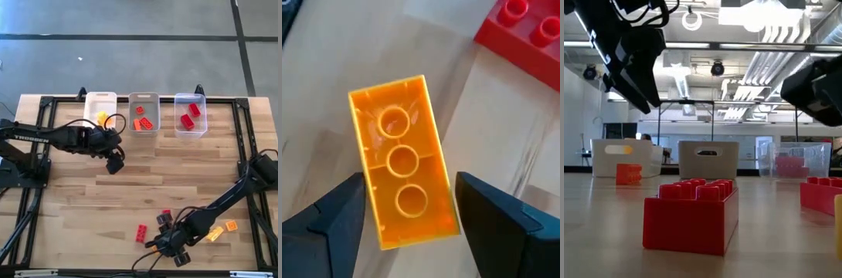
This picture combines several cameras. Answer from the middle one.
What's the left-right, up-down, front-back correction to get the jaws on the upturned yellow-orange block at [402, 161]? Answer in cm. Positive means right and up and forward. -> -0.5, 1.2, -0.4
